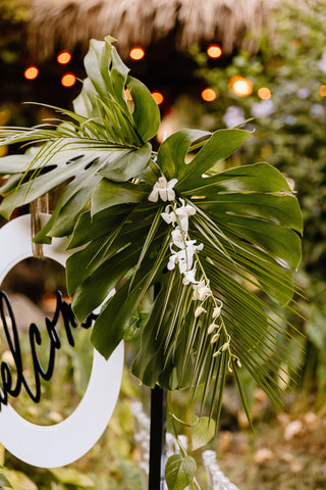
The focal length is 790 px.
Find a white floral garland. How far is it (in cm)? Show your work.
Position in the image: (187, 259)
Edges: (159, 178), (230, 372)
Size in the image = √((230 − 159)² + (372 − 178)²) = 207 px
Actual size ≈ 35.0 cm
Distance from the camera = focal length × actual size / size in the image = 790 × 35.0 / 207 = 133.6 cm
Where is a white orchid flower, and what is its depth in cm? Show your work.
Position in the image: (186, 255)
Edges: (179, 270), (194, 240)
Size in the image = √((194 − 179)² + (270 − 240)²) = 34 px
Actual size ≈ 5.5 cm
Distance from the camera = focal length × actual size / size in the image = 790 × 5.5 / 34 = 127.8 cm
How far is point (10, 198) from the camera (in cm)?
148.3
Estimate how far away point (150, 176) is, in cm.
139.7
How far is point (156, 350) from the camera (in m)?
1.444
